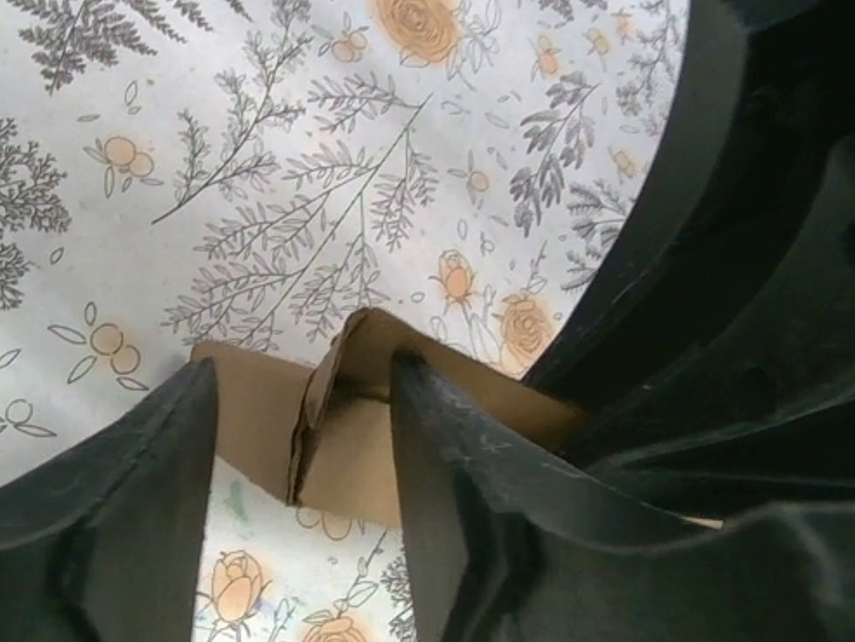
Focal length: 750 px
**the depth at the small brown kraft paper box at 300,415?**
0.157m

